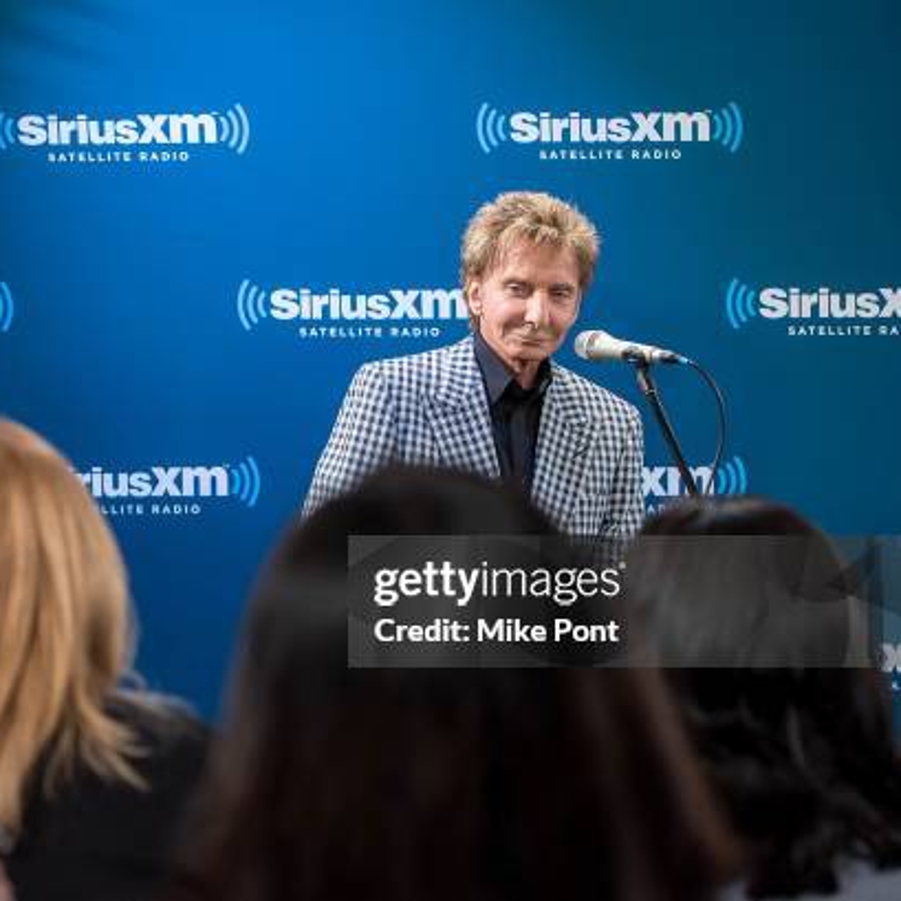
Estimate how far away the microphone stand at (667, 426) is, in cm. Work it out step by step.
Edge pixels: (639, 357), (691, 495)
Physical size across the line of sight ≈ 24.7 cm
Apparent size = √((691 - 639)² + (495 - 357)²) = 147 px
Focal length ≈ 3330 px
Depth = focal length × physical size / apparent size = 3330 × 24.7 / 147 = 559.5 cm
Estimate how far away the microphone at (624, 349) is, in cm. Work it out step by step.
Edge pixels: (574, 350), (686, 357)
Physical size across the line of sight ≈ 19.7 cm
Apparent size = √((686 - 574)² + (357 - 350)²) = 112 px
Depth = focal length × physical size / apparent size = 3330 × 19.7 / 112 = 585.7 cm
